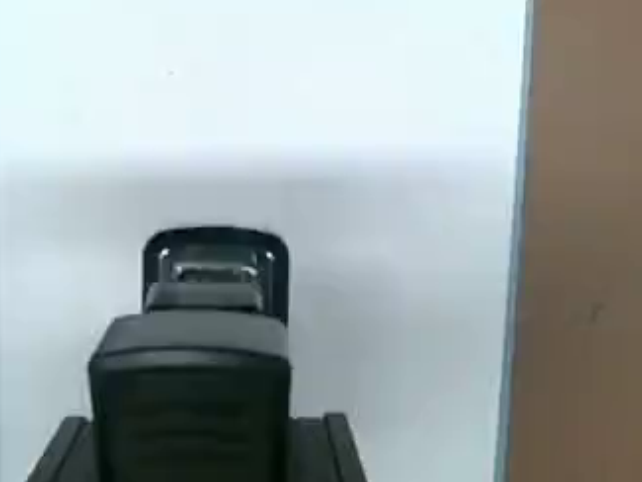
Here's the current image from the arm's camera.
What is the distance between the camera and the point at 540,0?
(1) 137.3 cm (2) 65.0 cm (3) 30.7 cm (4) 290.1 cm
3
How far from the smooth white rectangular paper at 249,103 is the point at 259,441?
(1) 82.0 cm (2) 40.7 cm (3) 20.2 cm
3
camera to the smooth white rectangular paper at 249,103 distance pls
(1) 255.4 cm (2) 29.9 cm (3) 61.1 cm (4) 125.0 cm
2
